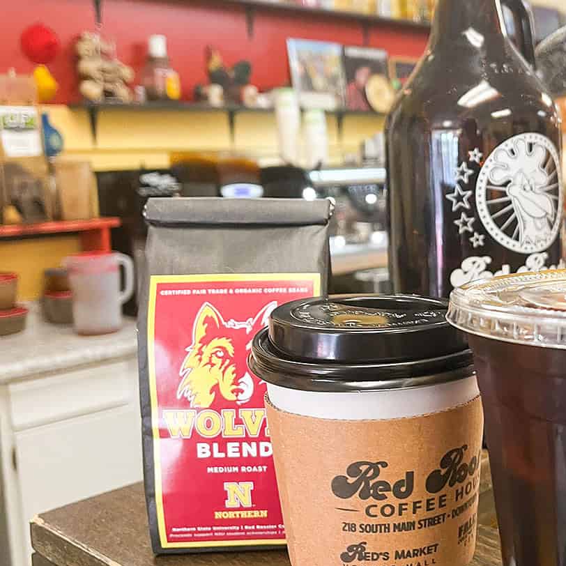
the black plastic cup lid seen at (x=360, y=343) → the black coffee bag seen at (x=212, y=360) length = 5.7 in.
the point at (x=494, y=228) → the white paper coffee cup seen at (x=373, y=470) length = 10.0 in.
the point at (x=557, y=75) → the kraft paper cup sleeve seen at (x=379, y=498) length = 27.2 in.
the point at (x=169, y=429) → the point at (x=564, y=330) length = 10.5 in.
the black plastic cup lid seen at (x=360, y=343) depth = 20.3 in.
